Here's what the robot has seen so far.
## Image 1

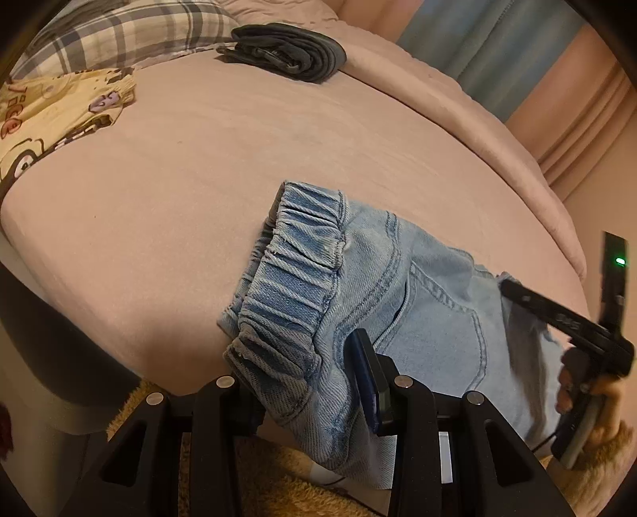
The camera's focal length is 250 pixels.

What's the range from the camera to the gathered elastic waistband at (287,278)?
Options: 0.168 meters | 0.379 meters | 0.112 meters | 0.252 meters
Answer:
0.112 meters
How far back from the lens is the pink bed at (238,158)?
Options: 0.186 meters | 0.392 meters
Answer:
0.186 meters
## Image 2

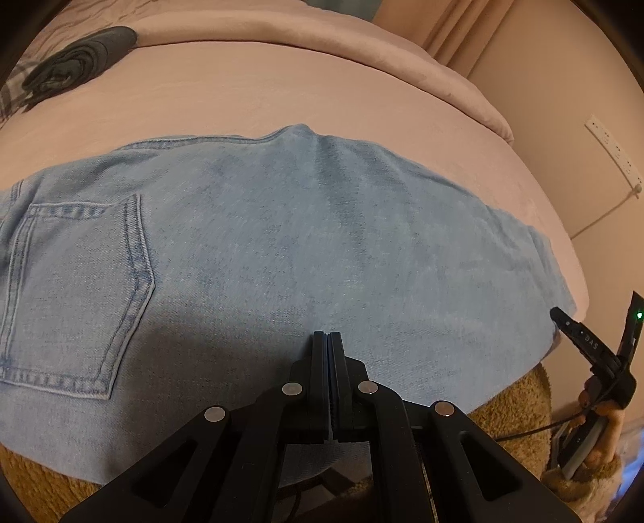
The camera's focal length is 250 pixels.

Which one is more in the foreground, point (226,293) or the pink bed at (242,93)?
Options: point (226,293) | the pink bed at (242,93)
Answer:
point (226,293)
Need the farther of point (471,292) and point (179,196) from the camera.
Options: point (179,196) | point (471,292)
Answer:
point (471,292)
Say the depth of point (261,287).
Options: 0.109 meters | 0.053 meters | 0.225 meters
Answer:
0.109 meters
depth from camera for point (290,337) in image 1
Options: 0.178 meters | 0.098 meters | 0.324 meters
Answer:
0.098 meters
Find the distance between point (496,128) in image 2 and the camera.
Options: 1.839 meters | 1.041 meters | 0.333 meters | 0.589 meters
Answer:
0.589 meters
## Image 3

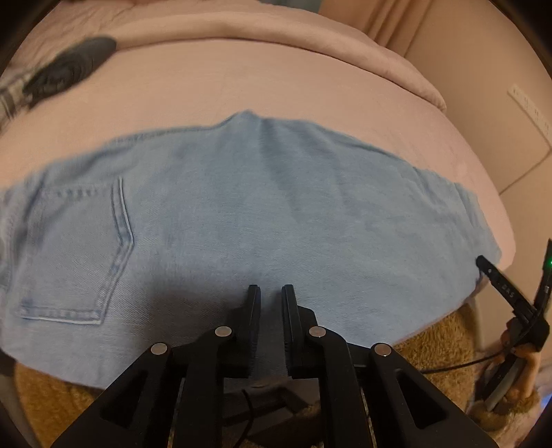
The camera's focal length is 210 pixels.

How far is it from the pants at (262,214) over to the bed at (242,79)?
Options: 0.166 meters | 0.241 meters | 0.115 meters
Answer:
0.241 meters
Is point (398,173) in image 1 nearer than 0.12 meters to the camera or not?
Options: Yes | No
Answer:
No
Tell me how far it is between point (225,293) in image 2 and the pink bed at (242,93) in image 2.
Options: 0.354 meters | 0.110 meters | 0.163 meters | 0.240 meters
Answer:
0.240 meters
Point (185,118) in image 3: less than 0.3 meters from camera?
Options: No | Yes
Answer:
Yes
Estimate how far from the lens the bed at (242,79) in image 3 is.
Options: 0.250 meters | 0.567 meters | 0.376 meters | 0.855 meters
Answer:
0.250 meters
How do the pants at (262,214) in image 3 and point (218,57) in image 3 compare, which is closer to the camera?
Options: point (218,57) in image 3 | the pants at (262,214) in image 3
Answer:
the pants at (262,214) in image 3
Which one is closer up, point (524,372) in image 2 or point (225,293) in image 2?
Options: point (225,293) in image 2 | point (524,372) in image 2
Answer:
point (225,293) in image 2
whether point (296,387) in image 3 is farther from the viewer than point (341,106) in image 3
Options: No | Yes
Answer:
No
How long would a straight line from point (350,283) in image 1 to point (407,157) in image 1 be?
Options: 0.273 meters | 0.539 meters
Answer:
0.273 meters
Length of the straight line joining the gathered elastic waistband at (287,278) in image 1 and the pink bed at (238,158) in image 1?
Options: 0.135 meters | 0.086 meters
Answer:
0.135 meters
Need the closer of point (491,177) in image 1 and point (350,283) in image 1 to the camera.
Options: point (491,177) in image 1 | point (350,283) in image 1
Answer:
point (350,283) in image 1
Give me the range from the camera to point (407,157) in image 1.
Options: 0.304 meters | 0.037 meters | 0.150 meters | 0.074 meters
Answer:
0.304 meters
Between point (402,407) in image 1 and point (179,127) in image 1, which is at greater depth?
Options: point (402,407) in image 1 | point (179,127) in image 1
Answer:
point (179,127) in image 1
